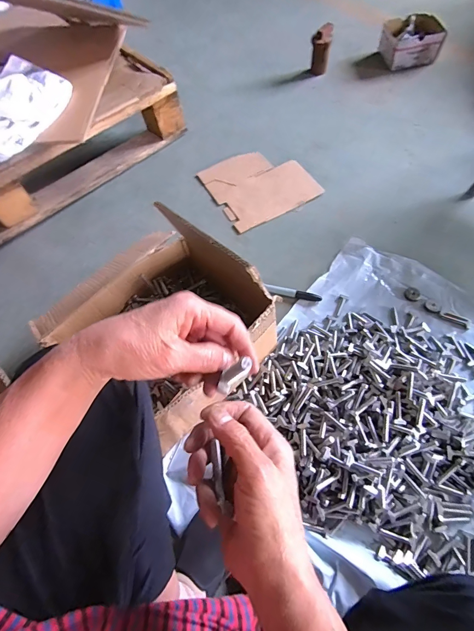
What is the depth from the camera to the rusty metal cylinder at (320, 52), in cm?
111.8
